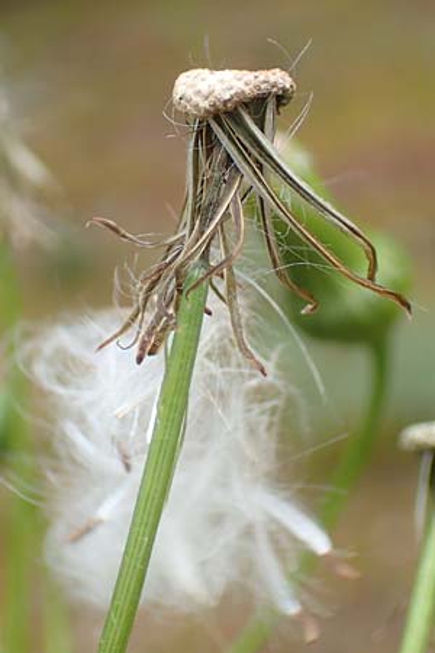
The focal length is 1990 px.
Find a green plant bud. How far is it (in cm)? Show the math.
Pixel: (326, 282)
Edge pixels: (284, 151), (373, 341)
Size in pixels = √((373 − 284)² + (341 − 151)²) = 210 px
True size ≈ 1.4 cm
Distance = focal length × true size / size in pixels = 1990 × 1.4 / 210 = 13.3 cm
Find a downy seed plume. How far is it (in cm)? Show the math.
Pixel: (208, 473)
Edge pixels: (51, 328), (295, 613)
Size in pixels = √((295 − 51)² + (613 − 328)²) = 375 px
True size ≈ 2.7 cm
Distance = focal length × true size / size in pixels = 1990 × 2.7 / 375 = 14.3 cm
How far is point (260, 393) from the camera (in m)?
0.139
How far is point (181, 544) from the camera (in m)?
0.148
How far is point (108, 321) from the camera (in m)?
0.141
